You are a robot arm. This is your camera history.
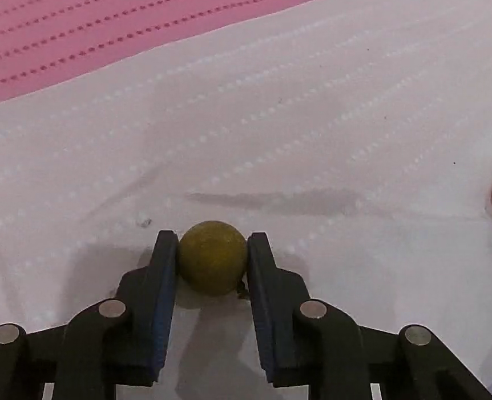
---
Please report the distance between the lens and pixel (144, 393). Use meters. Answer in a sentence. The camera is 0.107 m from pixel (144, 393).
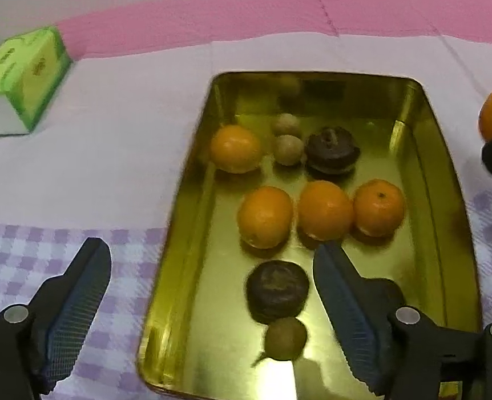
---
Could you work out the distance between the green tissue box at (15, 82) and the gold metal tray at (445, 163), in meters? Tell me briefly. Somewhere around 0.387 m.
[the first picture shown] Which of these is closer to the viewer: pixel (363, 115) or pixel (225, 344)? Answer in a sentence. Pixel (225, 344) is nearer.
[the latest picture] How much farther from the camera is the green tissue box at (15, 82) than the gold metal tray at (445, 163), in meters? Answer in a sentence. I'd say 0.072 m.
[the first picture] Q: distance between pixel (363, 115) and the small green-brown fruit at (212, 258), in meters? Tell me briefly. About 0.114 m.
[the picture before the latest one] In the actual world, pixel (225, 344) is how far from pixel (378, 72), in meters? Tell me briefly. Around 0.166 m, point to point.
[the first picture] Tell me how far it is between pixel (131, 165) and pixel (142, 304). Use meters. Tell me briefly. Around 0.072 m.
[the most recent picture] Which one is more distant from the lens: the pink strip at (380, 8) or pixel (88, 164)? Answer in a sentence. The pink strip at (380, 8) is more distant.
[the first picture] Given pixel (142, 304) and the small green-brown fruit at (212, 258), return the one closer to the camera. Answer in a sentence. Pixel (142, 304) is the nearer one.
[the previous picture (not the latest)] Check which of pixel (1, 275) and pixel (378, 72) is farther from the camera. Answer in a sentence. The farther one is pixel (378, 72).
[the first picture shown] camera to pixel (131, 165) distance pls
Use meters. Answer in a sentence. The camera is 0.137 m from pixel (131, 165).
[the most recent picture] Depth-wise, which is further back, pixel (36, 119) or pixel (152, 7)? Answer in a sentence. Pixel (152, 7) is the farther one.
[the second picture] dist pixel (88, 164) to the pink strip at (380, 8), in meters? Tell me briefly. 0.421 m
